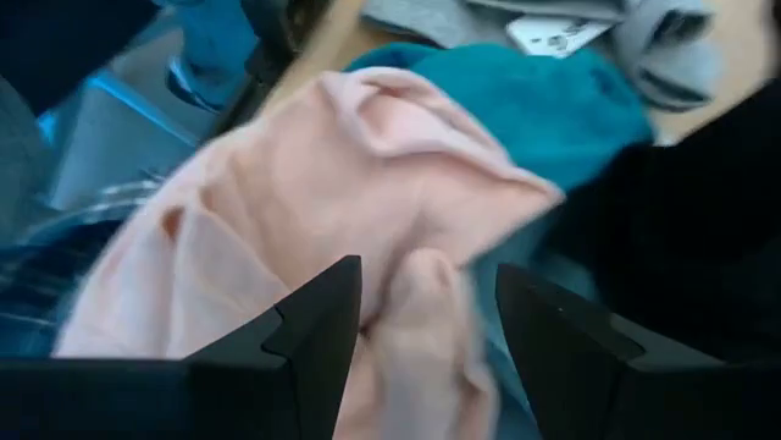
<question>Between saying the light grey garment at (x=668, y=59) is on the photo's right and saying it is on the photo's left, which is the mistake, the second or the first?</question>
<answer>the second</answer>
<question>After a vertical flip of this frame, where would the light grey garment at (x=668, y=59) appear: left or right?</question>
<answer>right</answer>
